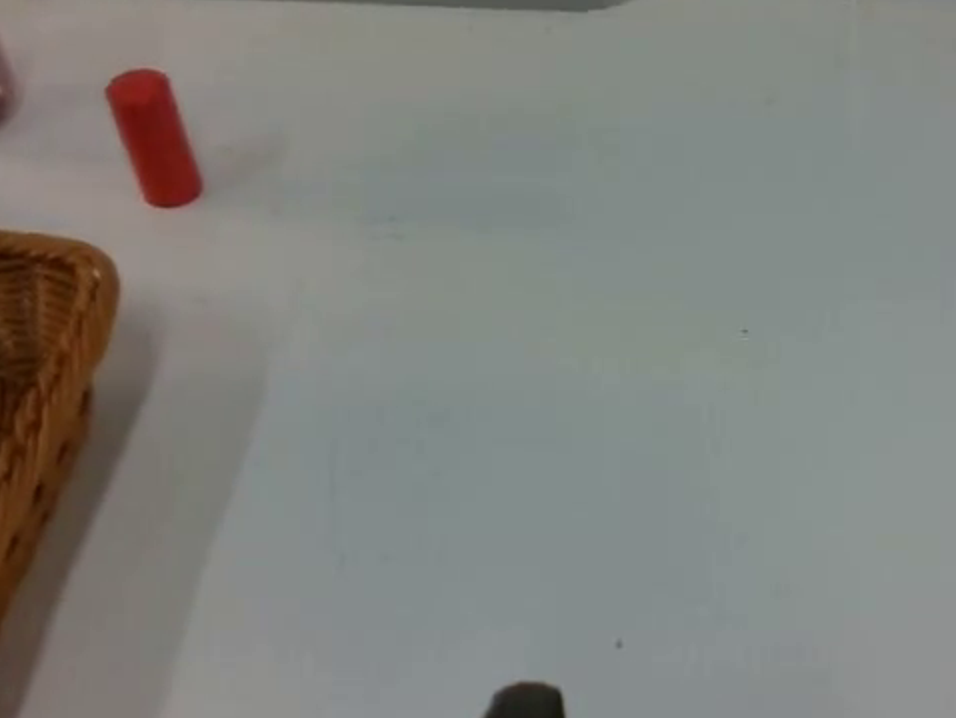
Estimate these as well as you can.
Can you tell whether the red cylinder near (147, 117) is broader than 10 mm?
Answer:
Yep.
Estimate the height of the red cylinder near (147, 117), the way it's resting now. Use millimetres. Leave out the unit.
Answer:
60
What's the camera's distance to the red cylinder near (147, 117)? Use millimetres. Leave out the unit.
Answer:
567
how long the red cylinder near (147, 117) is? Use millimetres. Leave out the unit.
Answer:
65
